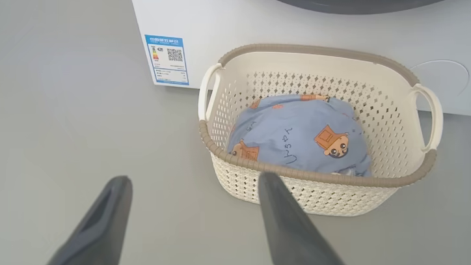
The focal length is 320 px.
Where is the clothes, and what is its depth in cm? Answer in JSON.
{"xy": [295, 140], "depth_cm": 45.2}
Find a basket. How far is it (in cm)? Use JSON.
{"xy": [308, 194], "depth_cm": 38.8}
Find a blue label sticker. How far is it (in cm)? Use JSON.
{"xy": [166, 60], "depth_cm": 55.6}
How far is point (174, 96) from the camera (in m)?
0.623
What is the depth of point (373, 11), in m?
0.374
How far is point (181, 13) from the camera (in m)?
0.475
